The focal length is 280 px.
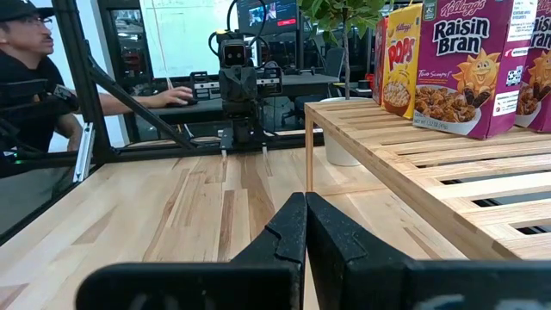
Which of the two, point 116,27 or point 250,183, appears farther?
point 116,27

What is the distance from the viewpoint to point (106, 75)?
0.672 meters

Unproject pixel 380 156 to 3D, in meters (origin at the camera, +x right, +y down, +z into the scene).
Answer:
(0.079, 0.001, 0.219)

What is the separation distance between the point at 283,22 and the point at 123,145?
0.796 metres

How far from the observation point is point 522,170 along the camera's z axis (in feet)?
0.602

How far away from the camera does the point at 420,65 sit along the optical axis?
0.275 meters

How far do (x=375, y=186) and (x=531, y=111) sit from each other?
303 millimetres

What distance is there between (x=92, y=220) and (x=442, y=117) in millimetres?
530

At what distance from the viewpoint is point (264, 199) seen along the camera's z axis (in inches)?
20.04

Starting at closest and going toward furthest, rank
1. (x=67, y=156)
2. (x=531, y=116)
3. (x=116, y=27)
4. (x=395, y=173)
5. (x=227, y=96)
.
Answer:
1. (x=395, y=173)
2. (x=531, y=116)
3. (x=227, y=96)
4. (x=67, y=156)
5. (x=116, y=27)

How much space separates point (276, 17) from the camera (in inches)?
46.60

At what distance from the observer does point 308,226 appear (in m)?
0.086

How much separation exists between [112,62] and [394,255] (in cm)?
366.0

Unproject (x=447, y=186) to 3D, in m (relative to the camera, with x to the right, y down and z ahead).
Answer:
(0.099, 0.018, 0.165)

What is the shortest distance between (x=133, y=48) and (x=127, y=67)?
219 mm

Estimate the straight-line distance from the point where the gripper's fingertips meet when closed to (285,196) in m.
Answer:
0.412

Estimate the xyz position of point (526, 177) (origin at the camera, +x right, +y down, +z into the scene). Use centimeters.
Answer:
(15.0, 1.4, 16.9)

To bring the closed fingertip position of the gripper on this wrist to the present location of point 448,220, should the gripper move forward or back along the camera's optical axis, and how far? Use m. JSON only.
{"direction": "forward", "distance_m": 0.036}

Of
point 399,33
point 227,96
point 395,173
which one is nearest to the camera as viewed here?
point 395,173

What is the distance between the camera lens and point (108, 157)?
2.347ft

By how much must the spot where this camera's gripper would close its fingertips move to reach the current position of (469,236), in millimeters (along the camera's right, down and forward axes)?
(80, 20, 23)

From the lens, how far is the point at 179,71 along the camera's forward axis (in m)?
3.078

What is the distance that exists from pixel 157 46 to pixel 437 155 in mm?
3318

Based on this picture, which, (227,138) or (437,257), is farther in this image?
(227,138)

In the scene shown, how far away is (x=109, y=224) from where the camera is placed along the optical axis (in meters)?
0.451

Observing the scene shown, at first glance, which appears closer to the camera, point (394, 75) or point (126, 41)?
point (394, 75)

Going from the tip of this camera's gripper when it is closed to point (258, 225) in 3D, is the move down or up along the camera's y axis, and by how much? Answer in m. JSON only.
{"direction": "down", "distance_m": 0.089}
